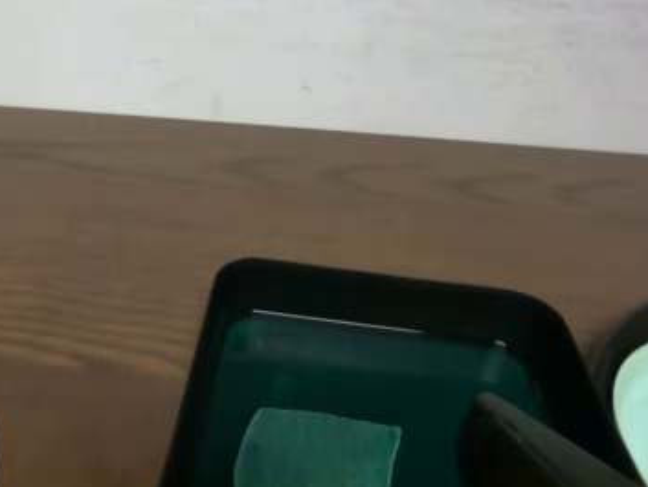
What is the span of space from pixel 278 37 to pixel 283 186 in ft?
0.529

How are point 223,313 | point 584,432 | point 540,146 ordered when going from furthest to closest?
point 540,146, point 223,313, point 584,432

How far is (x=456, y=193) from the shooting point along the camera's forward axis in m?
0.528

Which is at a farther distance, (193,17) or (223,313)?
(193,17)

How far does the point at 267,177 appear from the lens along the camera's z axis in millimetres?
515

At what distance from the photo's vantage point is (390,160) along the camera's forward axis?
57.0cm

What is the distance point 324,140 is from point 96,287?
29.7 centimetres

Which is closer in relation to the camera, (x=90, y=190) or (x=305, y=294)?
(x=305, y=294)

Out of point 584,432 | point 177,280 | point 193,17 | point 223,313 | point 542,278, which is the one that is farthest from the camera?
point 193,17

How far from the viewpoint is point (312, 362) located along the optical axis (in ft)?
1.101

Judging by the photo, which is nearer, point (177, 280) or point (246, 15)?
point (177, 280)

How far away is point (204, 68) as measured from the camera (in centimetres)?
57.7

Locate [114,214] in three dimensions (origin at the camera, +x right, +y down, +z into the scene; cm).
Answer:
(-16.0, -2.2, 43.8)

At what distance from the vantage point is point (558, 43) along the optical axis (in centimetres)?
58.5

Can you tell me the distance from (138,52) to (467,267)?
370mm

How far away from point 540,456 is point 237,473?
188mm

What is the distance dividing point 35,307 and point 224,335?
4.67 inches

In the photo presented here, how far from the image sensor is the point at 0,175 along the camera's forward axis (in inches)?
18.26

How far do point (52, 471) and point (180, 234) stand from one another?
20.2cm

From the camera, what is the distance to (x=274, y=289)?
0.350 m

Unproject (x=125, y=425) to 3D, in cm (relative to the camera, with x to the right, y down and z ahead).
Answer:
(-9.7, 8.9, 28.4)

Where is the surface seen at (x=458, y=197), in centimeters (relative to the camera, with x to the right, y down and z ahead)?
(11.1, -3.9, 52.5)

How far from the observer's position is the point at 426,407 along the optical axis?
322mm
